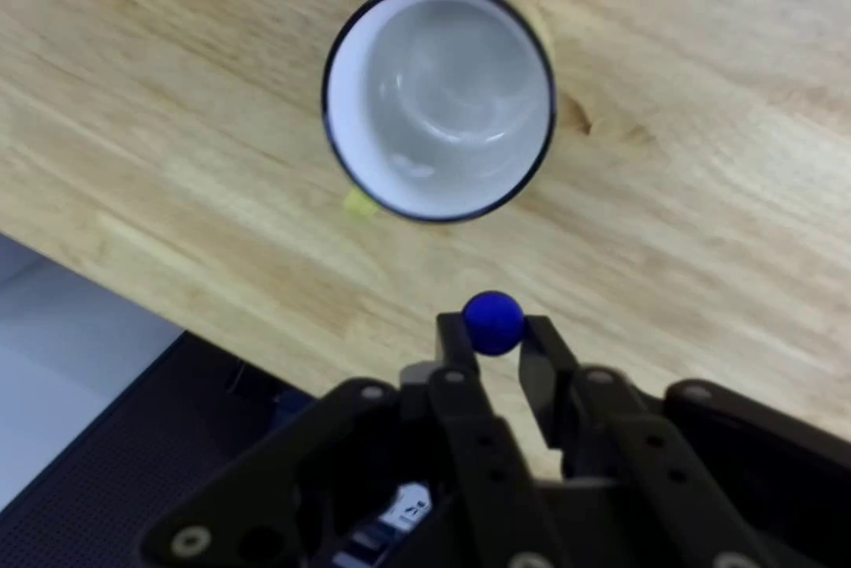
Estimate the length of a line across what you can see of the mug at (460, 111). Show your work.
Actual size ~ 9.6 cm
Edge pixels: (323, 111), (555, 111)
Apparent size = 555 - 323 = 232 px
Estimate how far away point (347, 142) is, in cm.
25.8
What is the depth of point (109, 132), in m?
0.397
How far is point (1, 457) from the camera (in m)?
0.993
